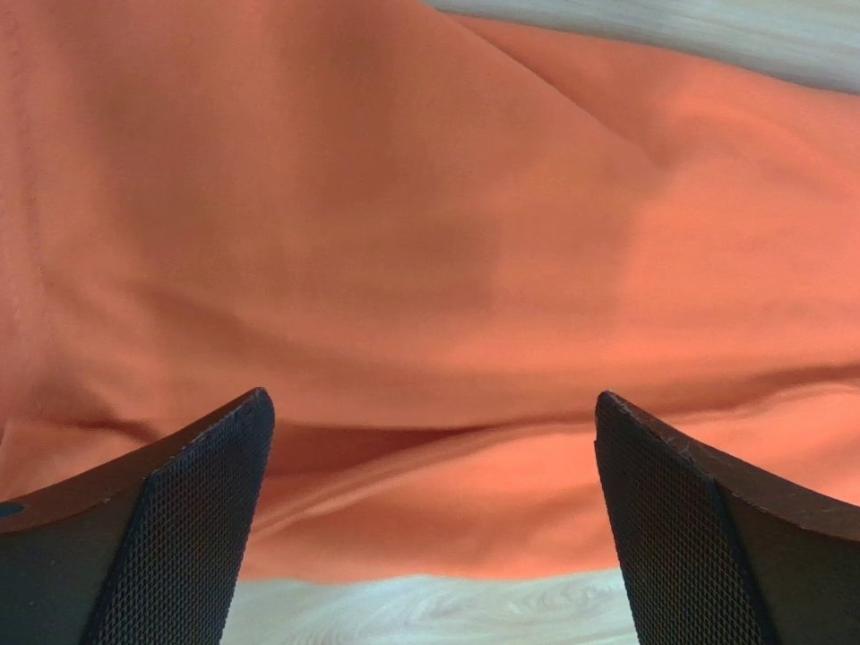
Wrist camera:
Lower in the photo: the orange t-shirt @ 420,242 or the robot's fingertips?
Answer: the robot's fingertips
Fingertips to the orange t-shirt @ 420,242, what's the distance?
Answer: 0.051 m
